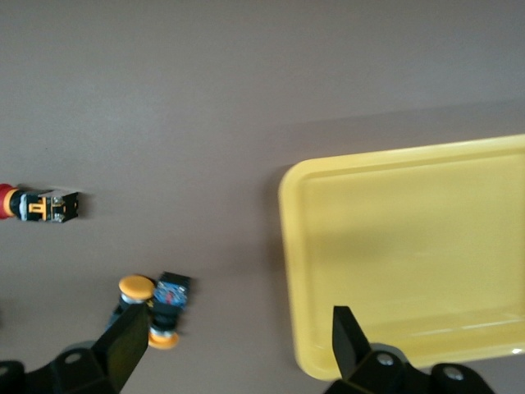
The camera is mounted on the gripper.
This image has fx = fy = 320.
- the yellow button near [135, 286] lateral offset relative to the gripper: left by 5 inches
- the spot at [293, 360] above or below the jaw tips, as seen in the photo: below
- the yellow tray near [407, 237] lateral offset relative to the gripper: right by 7 inches
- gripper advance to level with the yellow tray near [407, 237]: 9 inches
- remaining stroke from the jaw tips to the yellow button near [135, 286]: 7 inches
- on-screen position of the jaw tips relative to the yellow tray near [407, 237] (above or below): below
